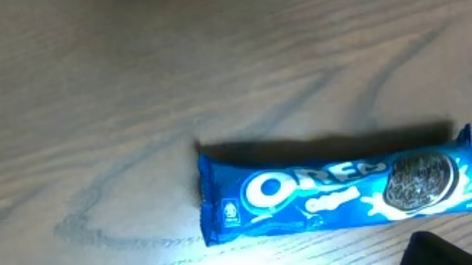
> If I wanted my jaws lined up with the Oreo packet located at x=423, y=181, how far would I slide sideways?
0.142 m to the right
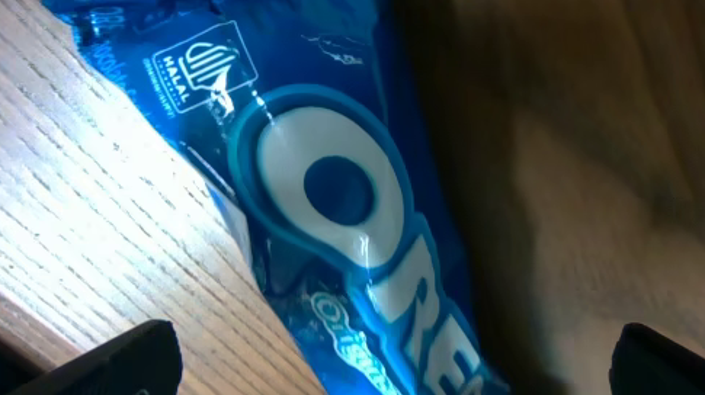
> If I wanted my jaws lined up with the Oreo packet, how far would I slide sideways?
0.022 m to the left
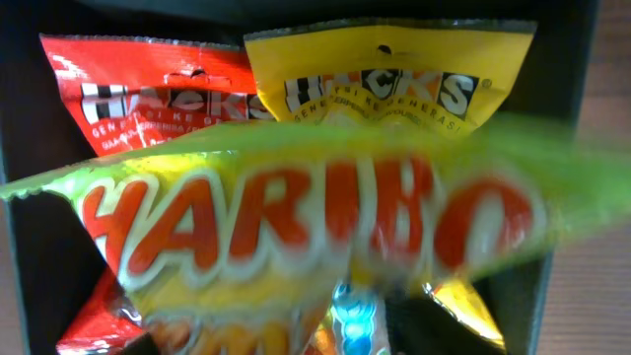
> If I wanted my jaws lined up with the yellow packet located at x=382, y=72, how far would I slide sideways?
0.030 m to the right
